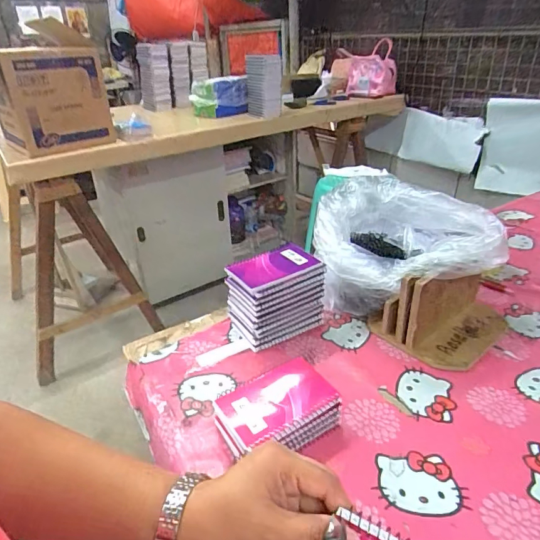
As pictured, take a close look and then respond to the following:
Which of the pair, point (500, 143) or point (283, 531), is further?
point (500, 143)

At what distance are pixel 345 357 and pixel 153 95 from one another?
1.71m

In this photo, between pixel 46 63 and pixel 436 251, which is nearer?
pixel 436 251

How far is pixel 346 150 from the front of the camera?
240.8cm

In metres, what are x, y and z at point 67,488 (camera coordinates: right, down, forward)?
(-0.151, 0.163, 0.312)

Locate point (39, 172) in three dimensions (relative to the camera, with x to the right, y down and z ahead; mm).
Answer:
(-713, -301, 1253)

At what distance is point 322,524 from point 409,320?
0.39 meters

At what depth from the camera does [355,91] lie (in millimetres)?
2124

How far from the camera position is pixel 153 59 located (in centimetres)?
180.0

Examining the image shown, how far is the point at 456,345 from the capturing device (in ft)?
2.03

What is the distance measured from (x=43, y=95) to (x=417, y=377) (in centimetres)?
127.0

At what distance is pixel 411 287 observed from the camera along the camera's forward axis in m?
0.58

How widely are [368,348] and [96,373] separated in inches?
53.54

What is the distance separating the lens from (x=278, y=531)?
282 mm

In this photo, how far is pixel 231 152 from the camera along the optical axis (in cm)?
192.6

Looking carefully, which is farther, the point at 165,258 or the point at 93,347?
the point at 165,258

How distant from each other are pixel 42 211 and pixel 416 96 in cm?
182.6

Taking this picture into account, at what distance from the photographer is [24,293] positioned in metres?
2.04

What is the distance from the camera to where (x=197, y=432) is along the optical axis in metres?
0.53

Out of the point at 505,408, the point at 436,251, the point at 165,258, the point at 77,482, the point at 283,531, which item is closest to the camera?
the point at 283,531

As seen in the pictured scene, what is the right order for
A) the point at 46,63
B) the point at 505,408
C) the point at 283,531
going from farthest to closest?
the point at 46,63 → the point at 505,408 → the point at 283,531

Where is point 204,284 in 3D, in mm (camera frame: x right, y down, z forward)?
(-331, 70, 2067)

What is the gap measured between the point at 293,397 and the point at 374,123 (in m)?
1.97
